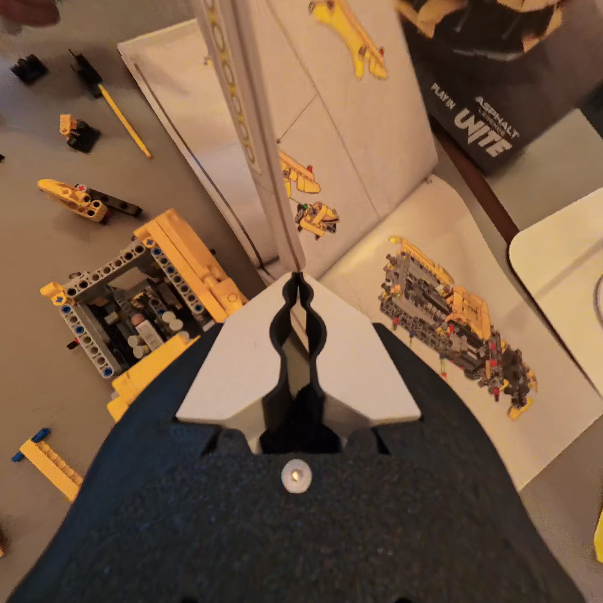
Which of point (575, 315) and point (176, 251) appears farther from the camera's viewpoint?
point (575, 315)

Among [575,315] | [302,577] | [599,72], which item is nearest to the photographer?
[302,577]

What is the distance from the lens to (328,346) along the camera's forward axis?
3.37 inches

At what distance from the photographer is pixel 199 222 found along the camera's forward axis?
0.723ft

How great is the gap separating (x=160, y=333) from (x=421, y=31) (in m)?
0.33

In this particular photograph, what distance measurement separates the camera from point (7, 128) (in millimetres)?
221

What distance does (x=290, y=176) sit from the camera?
0.16 m

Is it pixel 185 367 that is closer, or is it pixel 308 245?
pixel 185 367

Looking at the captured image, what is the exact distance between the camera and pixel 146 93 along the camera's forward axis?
0.23m

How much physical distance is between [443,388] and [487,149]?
0.27 metres

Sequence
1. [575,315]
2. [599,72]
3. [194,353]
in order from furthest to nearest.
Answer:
[575,315] → [599,72] → [194,353]

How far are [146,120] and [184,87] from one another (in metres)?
0.05

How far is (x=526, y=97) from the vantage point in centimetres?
19.7

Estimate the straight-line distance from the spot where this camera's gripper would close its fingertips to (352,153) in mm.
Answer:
101

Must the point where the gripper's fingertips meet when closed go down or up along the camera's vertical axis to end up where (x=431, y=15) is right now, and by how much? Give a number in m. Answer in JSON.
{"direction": "up", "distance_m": 0.225}

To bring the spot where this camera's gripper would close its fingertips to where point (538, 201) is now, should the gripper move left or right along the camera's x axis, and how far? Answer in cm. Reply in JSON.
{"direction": "right", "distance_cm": 24.0}

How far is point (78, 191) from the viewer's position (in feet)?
0.63

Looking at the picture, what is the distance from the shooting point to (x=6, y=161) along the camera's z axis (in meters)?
0.21

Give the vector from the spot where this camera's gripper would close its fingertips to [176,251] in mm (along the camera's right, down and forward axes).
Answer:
(-81, -18, 13)

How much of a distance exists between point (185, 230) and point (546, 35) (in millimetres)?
279

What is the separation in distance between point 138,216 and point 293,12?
0.18 metres

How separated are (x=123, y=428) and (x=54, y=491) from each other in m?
0.19

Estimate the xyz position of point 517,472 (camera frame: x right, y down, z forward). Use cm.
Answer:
(17.0, 13.5, 19.9)

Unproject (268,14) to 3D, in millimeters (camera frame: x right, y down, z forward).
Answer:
(-17, -144, 127)

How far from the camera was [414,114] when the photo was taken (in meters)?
0.20

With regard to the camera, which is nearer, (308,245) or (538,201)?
(308,245)

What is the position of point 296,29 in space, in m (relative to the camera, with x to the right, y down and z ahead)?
(-0.003, -0.146, 0.136)
